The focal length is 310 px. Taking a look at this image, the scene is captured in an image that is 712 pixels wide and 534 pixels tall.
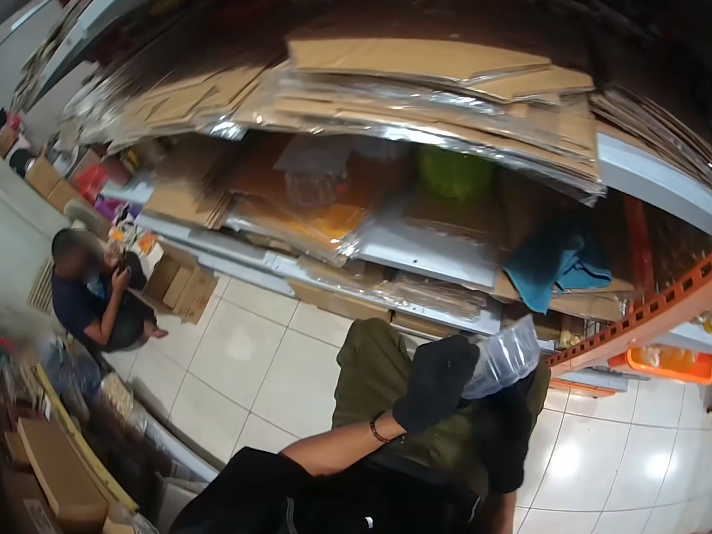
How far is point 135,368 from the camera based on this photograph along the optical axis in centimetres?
189.2

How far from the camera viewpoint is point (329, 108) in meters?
0.247

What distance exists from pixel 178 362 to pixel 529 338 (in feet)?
4.953

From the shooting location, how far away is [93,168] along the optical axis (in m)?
1.903

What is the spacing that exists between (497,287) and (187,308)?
4.170 ft

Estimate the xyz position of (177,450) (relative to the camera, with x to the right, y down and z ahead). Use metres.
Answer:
(-0.716, 0.751, 0.913)

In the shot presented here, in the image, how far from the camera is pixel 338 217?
0.573 m

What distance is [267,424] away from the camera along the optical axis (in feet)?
3.565

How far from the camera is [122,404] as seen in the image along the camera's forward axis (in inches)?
36.64

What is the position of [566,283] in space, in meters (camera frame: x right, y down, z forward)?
(0.356, 0.028, 0.427)

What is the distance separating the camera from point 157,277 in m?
1.377

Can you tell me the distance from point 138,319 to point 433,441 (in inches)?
60.67

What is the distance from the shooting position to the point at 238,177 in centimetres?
68.0

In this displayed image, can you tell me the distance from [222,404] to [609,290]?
1383 millimetres

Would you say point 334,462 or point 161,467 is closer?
point 334,462

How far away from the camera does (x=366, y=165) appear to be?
1.953 ft

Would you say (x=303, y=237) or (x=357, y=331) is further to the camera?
(x=357, y=331)

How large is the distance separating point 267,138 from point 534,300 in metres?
0.671

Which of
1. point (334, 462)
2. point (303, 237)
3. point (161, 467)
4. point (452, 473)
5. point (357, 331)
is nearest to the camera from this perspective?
point (334, 462)

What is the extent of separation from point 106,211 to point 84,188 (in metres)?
0.477

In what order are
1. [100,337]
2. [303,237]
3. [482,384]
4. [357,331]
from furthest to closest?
[100,337] > [357,331] > [303,237] > [482,384]

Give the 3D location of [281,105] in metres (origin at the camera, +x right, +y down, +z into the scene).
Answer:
(-0.071, -0.157, 0.260)

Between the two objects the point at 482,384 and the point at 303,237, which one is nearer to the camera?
the point at 482,384
